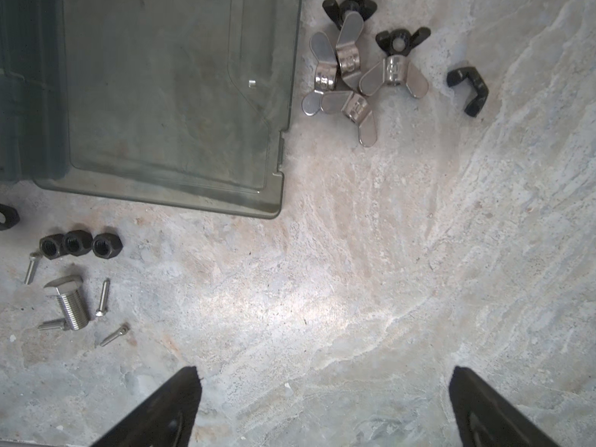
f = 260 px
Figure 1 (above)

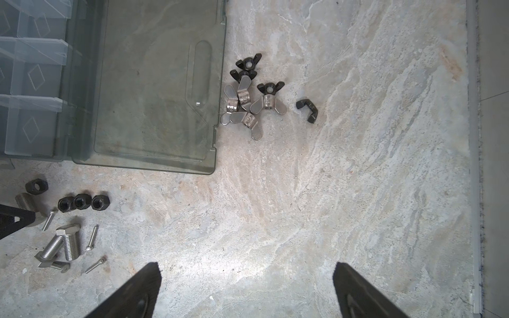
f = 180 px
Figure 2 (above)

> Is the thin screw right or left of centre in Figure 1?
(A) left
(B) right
A
